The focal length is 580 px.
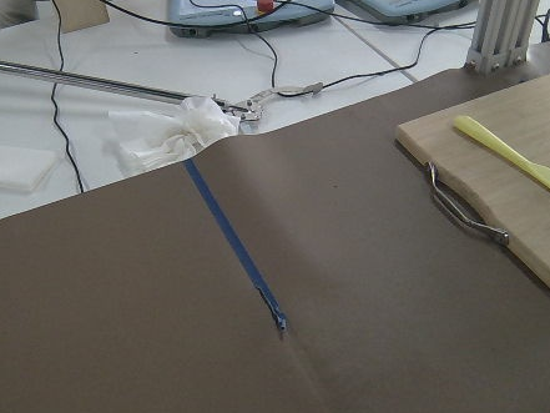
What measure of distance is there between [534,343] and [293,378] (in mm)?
186

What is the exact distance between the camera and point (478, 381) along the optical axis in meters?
0.429

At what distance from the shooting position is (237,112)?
2.793ft

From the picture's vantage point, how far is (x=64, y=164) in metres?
0.802

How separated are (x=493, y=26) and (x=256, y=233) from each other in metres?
0.369

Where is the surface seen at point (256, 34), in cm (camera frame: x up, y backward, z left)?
(30.3, -104.5, 3.4)

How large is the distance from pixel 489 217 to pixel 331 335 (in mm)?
187

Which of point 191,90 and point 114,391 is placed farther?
point 191,90

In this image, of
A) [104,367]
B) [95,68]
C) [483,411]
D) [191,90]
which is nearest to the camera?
[483,411]

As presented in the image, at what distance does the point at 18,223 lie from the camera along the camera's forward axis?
572 mm

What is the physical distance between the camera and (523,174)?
0.566 m

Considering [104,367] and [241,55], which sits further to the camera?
[241,55]

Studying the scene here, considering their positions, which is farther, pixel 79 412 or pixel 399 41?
pixel 399 41

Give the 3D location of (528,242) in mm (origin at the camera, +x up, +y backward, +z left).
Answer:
(-31, -503, -213)

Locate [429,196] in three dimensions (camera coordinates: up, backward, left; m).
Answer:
(0.009, -0.573, -0.149)

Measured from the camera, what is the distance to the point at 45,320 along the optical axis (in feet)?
1.589

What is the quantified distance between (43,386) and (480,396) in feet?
1.084

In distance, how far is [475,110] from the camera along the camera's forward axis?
0.640 m

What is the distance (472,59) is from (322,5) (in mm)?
407

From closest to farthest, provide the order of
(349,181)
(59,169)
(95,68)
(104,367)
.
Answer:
(104,367) → (349,181) → (59,169) → (95,68)

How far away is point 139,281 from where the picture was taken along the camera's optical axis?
1.678 feet

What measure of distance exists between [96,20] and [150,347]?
825mm

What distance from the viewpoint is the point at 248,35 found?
104.3cm
